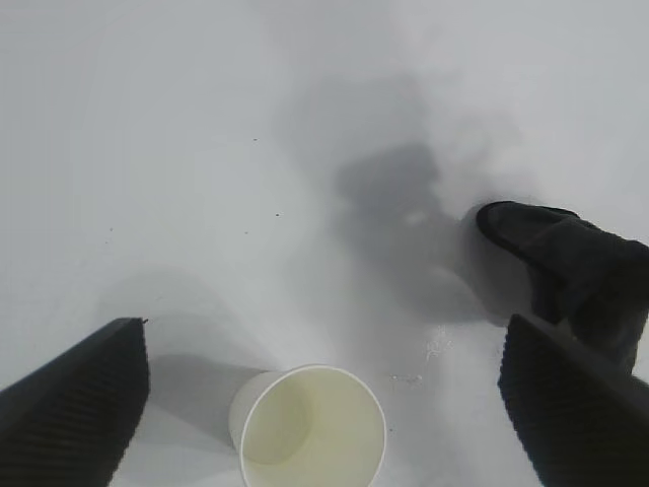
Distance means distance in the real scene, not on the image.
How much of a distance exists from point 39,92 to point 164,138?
0.07 meters

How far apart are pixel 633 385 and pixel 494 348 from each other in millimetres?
303

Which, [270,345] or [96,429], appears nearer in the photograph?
[96,429]

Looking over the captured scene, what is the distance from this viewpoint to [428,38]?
0.41 metres

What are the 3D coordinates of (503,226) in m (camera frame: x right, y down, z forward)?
(0.123, -0.001, 0.374)

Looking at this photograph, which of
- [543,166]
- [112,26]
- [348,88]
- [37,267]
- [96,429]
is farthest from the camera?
[543,166]

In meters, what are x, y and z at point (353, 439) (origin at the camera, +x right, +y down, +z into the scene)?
(0.012, 0.115, 0.287)

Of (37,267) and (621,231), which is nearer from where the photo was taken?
(37,267)

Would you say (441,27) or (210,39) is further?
(441,27)

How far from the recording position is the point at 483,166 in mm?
403

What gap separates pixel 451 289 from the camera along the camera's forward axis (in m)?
0.37

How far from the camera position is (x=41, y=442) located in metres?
0.08

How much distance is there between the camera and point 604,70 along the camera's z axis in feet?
1.53

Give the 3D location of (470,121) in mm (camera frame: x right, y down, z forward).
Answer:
(107, -83, 406)

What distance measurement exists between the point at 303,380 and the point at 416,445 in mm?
90

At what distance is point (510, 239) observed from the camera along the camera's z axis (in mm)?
358

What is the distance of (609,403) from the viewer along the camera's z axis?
0.08m

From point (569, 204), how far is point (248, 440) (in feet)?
1.00

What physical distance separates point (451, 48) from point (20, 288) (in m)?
0.34

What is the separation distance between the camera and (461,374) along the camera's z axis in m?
0.36

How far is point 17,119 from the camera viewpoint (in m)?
0.29

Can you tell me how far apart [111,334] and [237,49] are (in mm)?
276

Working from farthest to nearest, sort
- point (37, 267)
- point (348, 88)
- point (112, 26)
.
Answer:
point (348, 88) > point (112, 26) > point (37, 267)
